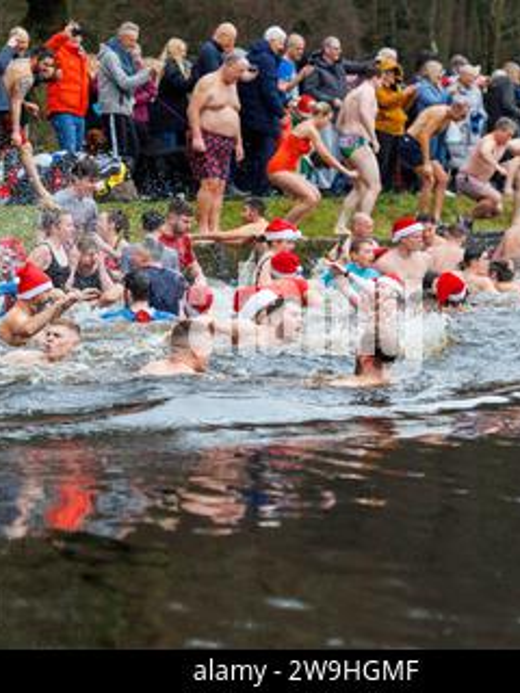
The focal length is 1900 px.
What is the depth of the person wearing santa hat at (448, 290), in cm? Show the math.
Endpoints: (450, 270), (450, 309)
Real span ≈ 33.0 cm
Span in the image = 309 − 270 = 39 px
Depth = focal length × real span / span in the image = 1900 × 33.0 / 39 = 1607.7 cm
